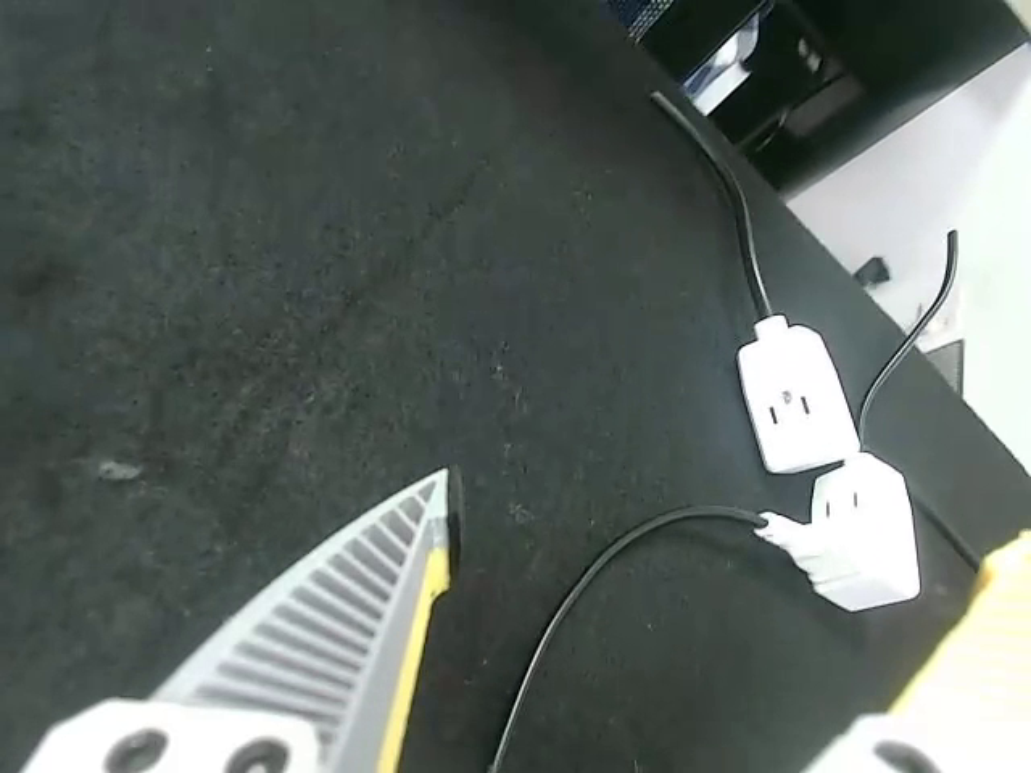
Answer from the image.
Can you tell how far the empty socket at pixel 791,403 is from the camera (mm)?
264 millimetres.
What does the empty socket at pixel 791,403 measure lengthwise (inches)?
2.3 inches.
